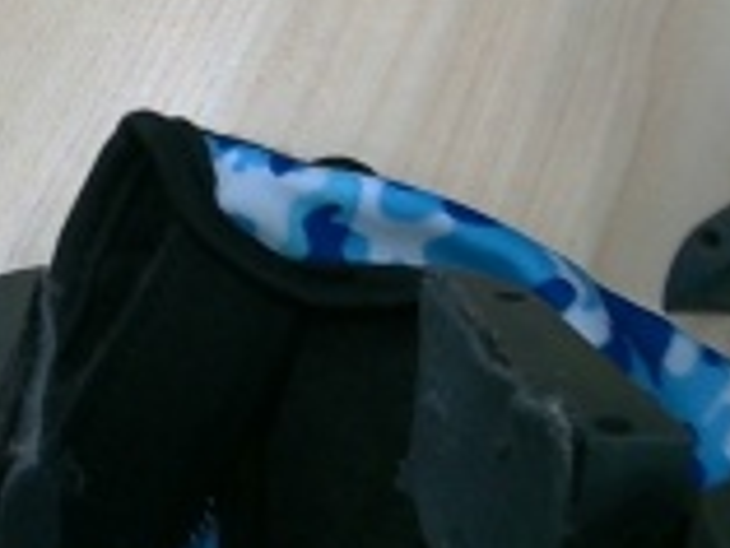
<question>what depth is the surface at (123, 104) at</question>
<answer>Approx. 17.3 centimetres.</answer>
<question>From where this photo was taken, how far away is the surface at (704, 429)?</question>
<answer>Approx. 14.9 centimetres.</answer>
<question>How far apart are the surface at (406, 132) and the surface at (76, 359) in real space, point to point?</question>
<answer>Approx. 8.1 centimetres.</answer>
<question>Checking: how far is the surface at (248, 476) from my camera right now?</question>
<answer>Approx. 13.1 centimetres.</answer>
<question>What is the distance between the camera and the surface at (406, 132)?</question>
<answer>Approx. 17.6 centimetres.</answer>
